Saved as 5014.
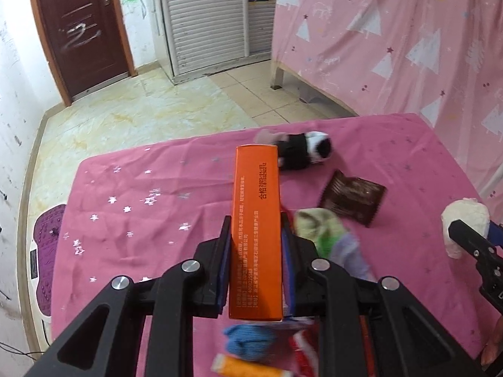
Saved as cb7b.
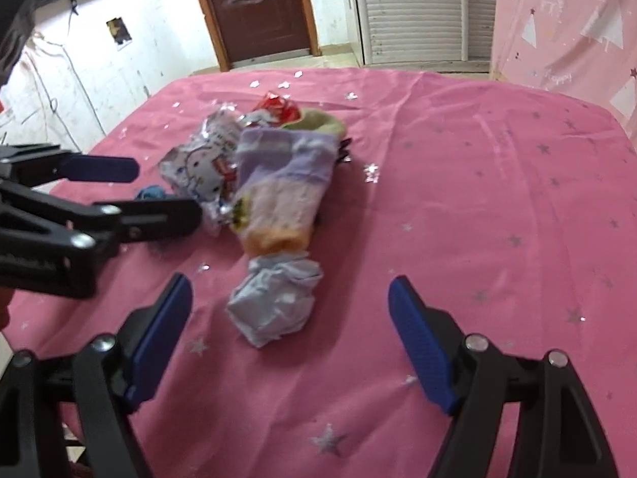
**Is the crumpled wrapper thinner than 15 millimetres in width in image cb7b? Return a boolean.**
False

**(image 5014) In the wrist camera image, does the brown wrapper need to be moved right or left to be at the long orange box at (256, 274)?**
Left

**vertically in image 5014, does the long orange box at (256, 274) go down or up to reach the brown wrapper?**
Up

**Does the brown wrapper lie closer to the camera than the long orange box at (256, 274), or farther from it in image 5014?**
Farther

